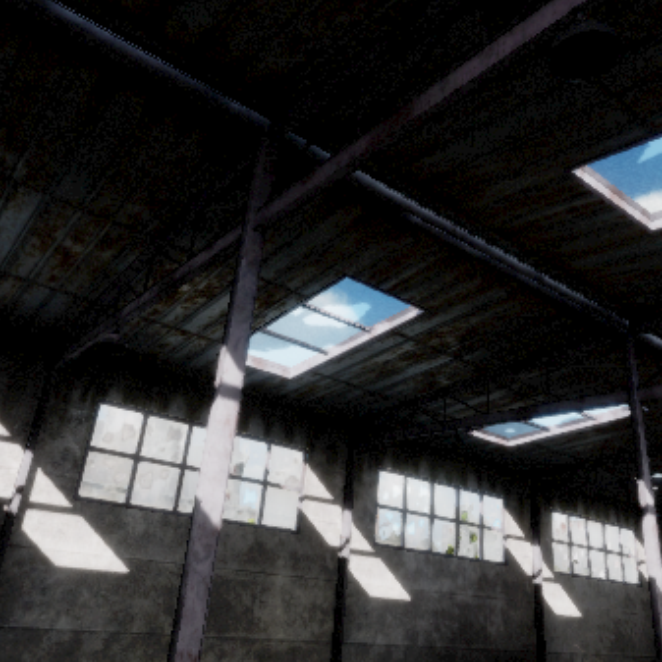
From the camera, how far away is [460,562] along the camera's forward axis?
62.0 feet

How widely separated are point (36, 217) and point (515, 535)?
17483 millimetres

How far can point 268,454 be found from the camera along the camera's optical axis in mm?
15790

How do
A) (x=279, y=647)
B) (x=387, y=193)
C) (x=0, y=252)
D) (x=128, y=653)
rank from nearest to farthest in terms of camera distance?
(x=387, y=193) → (x=0, y=252) → (x=128, y=653) → (x=279, y=647)

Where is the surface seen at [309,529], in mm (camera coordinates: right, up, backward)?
(-544, -4902, -15954)

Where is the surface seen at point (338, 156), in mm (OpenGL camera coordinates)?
(73, 1657, -5842)

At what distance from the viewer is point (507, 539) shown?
67.1 feet

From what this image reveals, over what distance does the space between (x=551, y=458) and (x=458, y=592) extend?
201 inches

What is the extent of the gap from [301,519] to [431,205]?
9.83 meters

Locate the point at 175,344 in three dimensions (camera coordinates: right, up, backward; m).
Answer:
(-3.29, -0.27, -13.33)

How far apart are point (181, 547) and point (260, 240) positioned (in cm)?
926

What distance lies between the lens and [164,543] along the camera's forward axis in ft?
44.7

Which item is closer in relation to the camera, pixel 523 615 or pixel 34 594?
pixel 34 594

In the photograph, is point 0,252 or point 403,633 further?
point 403,633

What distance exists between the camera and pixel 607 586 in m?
23.1

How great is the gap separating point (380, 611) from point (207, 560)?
12365 mm

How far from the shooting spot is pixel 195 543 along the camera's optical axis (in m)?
5.70

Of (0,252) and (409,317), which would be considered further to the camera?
(409,317)

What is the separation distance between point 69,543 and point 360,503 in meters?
7.52

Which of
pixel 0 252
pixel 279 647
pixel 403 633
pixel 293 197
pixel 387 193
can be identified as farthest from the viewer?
pixel 403 633

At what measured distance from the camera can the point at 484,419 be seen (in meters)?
13.9

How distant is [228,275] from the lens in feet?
35.2

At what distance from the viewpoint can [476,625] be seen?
61.3 feet
